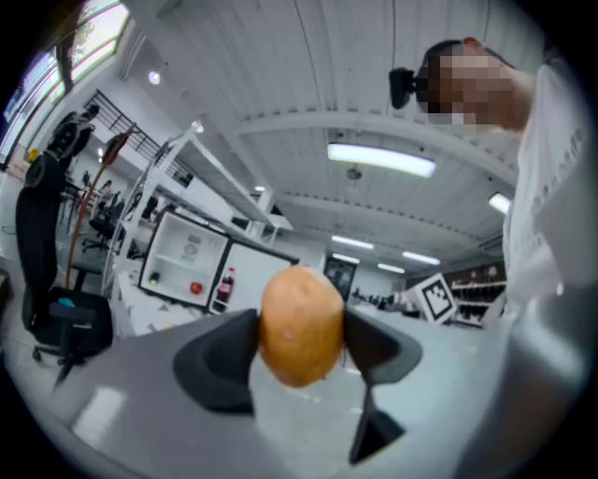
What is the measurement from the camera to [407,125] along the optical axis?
90.6 cm

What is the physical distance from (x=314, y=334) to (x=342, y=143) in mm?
1672

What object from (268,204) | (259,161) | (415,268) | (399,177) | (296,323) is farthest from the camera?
(415,268)

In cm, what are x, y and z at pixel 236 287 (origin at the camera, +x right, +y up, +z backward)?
(-33.6, -25.4, -68.9)

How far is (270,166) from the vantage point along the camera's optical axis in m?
2.485

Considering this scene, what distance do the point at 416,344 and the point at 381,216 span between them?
3149 millimetres

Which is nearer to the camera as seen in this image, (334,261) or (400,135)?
(400,135)

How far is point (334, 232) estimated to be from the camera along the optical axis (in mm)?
4649

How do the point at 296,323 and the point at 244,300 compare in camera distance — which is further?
the point at 244,300

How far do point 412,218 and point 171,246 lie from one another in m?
3.625

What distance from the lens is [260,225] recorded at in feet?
8.816

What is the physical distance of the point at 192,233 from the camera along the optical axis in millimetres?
802

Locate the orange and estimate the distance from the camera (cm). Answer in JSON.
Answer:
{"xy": [300, 325], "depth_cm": 7.6}

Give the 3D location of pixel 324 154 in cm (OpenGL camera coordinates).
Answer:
(35.5, 124.1, -186.4)

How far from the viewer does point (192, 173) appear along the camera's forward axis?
4.569 feet

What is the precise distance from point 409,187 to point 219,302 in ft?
8.781

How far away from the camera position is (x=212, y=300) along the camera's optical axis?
615mm

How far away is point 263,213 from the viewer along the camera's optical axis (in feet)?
6.749
